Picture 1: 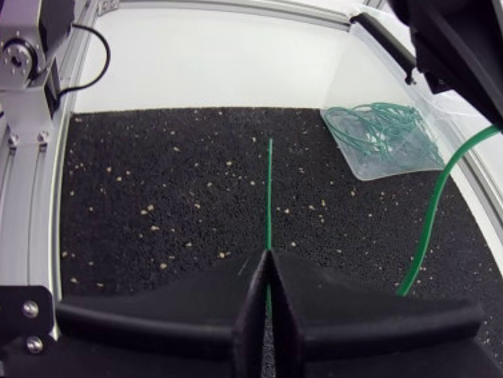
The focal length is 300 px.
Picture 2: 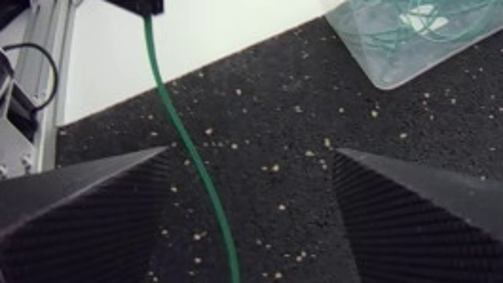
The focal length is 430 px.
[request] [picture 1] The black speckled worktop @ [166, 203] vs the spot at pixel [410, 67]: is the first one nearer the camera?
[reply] No.
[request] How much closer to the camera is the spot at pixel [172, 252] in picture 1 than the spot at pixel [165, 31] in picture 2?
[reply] 29.5 centimetres.
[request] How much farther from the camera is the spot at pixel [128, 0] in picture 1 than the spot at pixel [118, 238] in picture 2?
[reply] 42.8 centimetres.
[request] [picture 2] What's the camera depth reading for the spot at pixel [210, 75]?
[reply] 47.8 centimetres.
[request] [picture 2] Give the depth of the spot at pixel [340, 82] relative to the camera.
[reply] 41.3 centimetres.
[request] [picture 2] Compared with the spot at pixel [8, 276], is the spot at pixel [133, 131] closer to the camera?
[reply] No.
